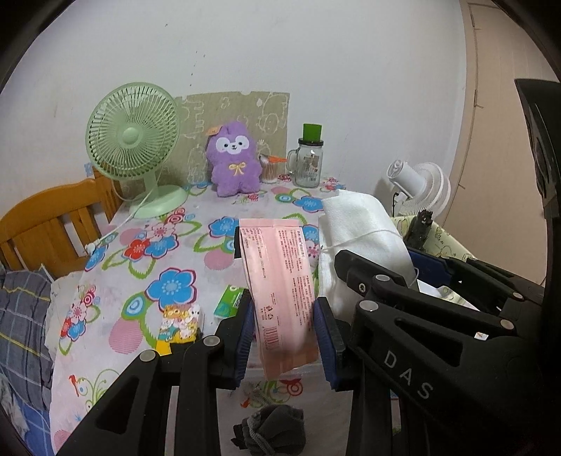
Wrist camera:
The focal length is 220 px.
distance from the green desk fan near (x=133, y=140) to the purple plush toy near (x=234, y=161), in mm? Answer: Roughly 269 mm in a straight line.
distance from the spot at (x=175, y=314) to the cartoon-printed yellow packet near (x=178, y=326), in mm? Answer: Roughly 18 mm in a straight line.
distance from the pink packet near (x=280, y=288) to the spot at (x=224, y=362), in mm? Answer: Roughly 55 mm in a straight line.
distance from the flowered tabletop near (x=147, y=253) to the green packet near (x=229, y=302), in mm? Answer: Roughly 221 mm in a straight line.
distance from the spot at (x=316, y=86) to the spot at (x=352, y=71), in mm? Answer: Roughly 165 mm in a straight line.
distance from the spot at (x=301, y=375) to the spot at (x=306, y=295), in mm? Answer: Roughly 139 mm in a straight line.
